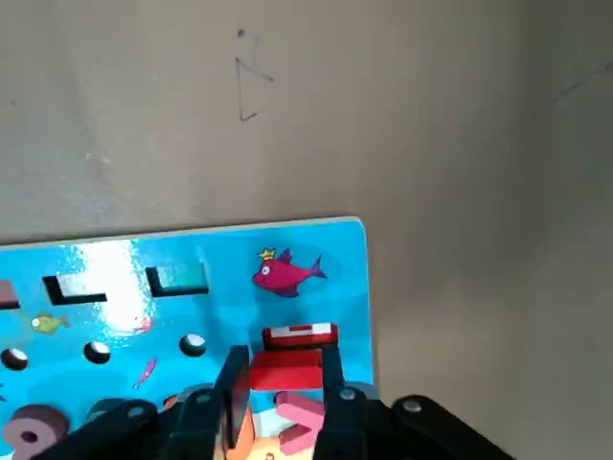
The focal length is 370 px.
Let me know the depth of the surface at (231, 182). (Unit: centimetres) 14.9
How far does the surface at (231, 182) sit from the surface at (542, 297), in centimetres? 14.7
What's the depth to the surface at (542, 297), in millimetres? 167
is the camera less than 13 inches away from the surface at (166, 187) yep
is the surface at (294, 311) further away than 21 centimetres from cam nope
